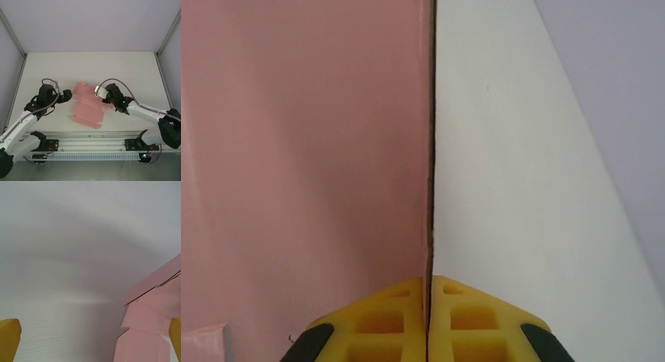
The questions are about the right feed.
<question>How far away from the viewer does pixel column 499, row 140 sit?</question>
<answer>The distance from the camera to pixel column 499, row 140 is 32.5 cm.</answer>
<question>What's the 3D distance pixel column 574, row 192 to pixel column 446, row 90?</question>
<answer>Pixel column 574, row 192 and pixel column 446, row 90 are 23.2 cm apart.</answer>
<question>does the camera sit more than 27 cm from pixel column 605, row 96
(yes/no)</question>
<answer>Yes</answer>
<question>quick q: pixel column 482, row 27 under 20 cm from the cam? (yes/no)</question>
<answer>No</answer>
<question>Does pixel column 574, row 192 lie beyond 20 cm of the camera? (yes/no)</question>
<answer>Yes</answer>
